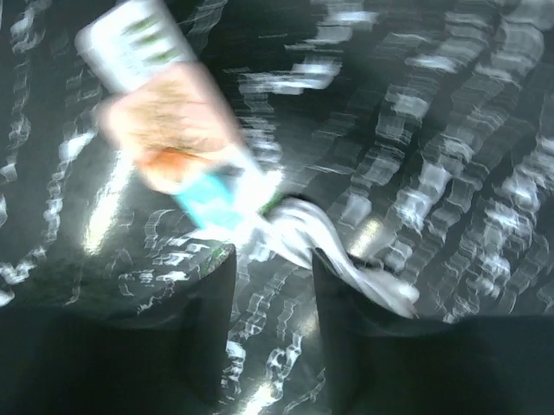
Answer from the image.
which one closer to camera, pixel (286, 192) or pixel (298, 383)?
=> Pixel (286, 192) is closest.
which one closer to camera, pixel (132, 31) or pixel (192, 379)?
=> Pixel (192, 379) is closest.
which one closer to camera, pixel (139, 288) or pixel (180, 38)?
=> Pixel (180, 38) is closest.
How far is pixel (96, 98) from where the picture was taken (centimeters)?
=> Approximately 25.3 centimeters.
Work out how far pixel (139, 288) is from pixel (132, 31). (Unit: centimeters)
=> The distance is about 21.2 centimeters.
